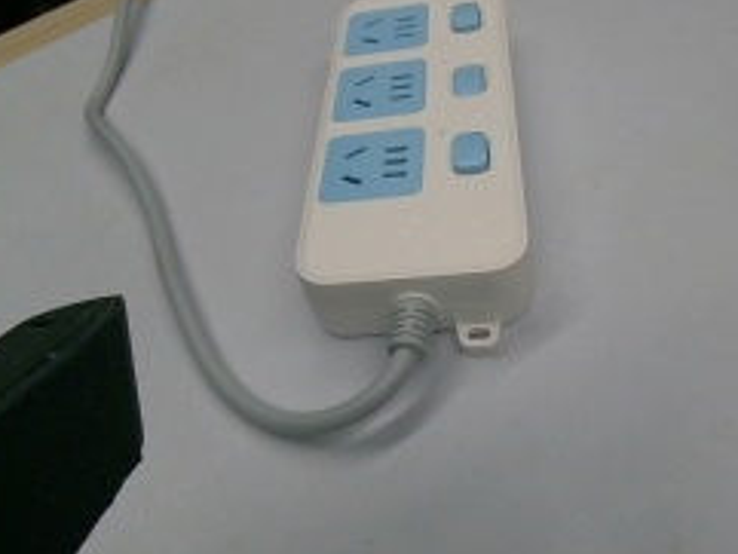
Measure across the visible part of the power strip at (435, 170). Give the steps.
Actual span ≈ 6.8 cm
Edge pixels: (311, 181), (519, 163)
Span in the image = √((519 − 311)² + (181 − 163)²) = 209 px
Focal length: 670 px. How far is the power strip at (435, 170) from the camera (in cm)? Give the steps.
Depth = focal length × actual span ÷ span in the image = 670 × 6.8 ÷ 209 = 21.8 cm
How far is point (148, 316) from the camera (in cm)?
23.7
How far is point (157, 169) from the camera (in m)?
0.290
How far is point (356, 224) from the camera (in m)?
0.205
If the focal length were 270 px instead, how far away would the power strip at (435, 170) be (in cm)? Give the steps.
Depth = focal length × actual span ÷ span in the image = 270 × 6.8 ÷ 209 = 8.8 cm
